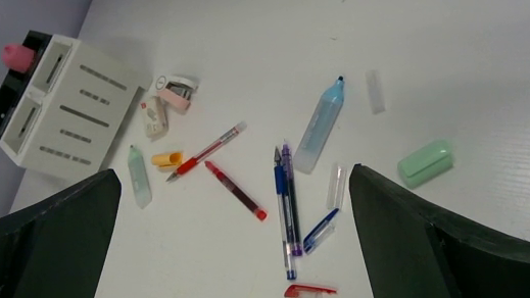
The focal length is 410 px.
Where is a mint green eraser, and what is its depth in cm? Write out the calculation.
Pixel: (428, 161)
Edges: (401, 177), (450, 149)
Size in the image = √((450 - 401)² + (177 - 149)²) = 56 px
Real size ≈ 4.4 cm
Distance from the camera = focal length · real size / size in the image = 410 · 4.4 / 56 = 32.2 cm
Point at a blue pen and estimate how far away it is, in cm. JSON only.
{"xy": [324, 228], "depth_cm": 37.2}
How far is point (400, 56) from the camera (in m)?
0.388
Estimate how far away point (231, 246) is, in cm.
43.2
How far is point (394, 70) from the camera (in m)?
0.387
